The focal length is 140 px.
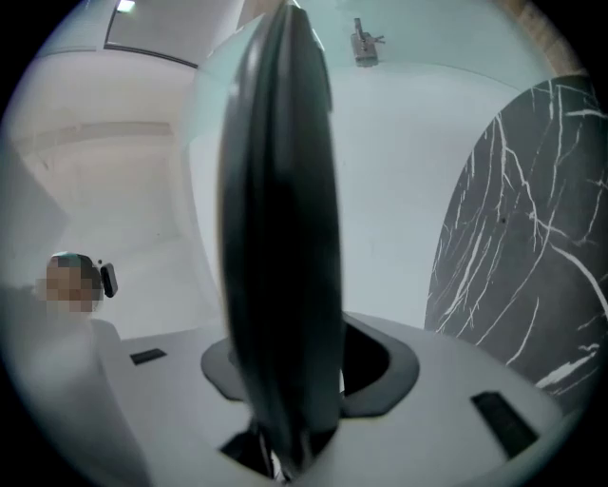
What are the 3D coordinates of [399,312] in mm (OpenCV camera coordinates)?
(492, 377, 644)

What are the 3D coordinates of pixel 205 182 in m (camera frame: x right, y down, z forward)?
(-0.871, -0.511, 1.035)

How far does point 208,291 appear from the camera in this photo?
2075 millimetres

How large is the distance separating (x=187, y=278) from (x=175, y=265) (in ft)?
0.98

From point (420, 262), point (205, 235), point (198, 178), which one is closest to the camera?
point (420, 262)

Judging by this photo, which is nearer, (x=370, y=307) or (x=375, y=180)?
(x=375, y=180)

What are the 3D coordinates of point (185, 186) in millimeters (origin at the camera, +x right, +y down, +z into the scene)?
(-1628, -734, 1524)

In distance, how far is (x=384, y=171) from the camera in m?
0.50

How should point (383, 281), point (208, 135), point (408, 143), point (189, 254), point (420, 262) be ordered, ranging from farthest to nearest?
point (189, 254), point (208, 135), point (383, 281), point (420, 262), point (408, 143)

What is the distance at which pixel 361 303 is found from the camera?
28.90 inches

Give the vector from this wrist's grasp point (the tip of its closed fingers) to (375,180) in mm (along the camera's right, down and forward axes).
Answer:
(288, -304, 423)

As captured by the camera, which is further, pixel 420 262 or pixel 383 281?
pixel 383 281

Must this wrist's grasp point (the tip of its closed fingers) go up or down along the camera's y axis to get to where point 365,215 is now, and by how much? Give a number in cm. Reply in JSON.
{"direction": "up", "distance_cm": 16.7}

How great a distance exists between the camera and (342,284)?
75.2 centimetres

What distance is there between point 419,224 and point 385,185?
0.692 ft

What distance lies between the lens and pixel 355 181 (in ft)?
1.86

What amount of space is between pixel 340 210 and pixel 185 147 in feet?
7.04

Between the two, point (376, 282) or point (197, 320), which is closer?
point (376, 282)

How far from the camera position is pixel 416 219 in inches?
19.69

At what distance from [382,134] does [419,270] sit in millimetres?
600

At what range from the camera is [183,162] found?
142.8 cm

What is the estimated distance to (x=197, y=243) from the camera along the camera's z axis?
1763mm

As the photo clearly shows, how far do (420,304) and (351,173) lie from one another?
28.24 inches

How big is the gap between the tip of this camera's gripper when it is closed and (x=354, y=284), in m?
0.69

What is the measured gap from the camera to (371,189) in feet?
1.80

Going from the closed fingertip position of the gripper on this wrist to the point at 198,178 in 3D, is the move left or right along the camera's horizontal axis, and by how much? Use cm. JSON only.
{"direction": "left", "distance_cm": 99.9}

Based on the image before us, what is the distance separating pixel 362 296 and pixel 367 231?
1.168 ft
